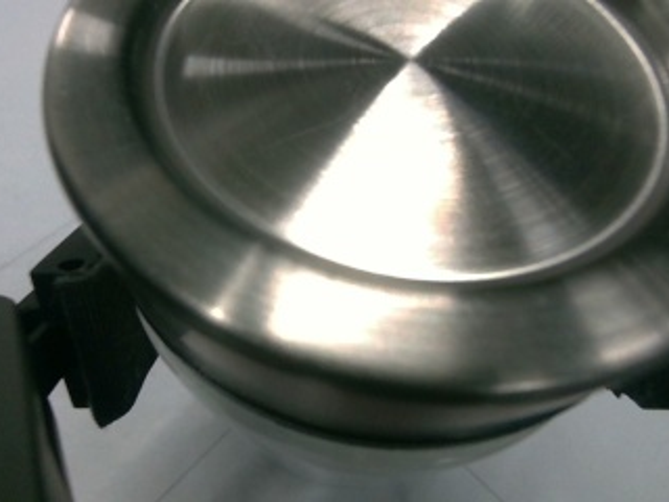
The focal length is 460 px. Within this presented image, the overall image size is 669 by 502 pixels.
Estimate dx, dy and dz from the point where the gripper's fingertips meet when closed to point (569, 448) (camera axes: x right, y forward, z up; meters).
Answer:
(0.066, 0.026, -0.063)

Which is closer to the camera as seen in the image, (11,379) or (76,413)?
(11,379)

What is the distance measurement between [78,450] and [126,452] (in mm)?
13

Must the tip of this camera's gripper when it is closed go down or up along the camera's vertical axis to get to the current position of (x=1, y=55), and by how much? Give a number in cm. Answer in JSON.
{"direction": "up", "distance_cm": 8.1}

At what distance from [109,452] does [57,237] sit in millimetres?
76

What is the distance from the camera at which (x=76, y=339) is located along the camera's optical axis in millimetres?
75

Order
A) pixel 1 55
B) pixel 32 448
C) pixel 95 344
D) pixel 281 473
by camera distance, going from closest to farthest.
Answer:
pixel 32 448 → pixel 95 344 → pixel 281 473 → pixel 1 55

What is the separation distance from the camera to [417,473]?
0.127 m

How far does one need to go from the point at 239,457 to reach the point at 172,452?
0.019m

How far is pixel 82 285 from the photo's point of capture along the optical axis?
0.240 ft

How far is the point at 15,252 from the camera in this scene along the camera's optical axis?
15.2 centimetres

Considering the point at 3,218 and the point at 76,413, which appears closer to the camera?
the point at 76,413

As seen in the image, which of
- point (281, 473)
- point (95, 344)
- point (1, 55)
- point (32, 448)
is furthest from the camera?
point (1, 55)

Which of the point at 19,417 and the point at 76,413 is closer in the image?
the point at 19,417

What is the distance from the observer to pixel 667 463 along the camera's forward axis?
0.134 metres

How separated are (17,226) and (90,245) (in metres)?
0.102

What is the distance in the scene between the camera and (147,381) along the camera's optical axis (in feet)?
0.442

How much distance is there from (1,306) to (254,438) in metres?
0.077

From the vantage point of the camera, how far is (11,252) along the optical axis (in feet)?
0.499

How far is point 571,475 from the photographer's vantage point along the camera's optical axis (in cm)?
13.0

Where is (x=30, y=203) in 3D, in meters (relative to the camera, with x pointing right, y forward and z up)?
(-0.110, 0.162, 0.017)

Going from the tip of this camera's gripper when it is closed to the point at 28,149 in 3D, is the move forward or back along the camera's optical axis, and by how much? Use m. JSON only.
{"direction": "forward", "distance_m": 0.065}

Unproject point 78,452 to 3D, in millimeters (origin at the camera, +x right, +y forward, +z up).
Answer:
(-71, 124, -56)

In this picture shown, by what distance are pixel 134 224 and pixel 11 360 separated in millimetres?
26

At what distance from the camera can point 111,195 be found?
0.060 meters

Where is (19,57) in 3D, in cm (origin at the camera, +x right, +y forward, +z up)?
(-13.8, 19.6, 8.5)

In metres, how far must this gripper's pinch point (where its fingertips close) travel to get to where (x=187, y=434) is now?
0.076
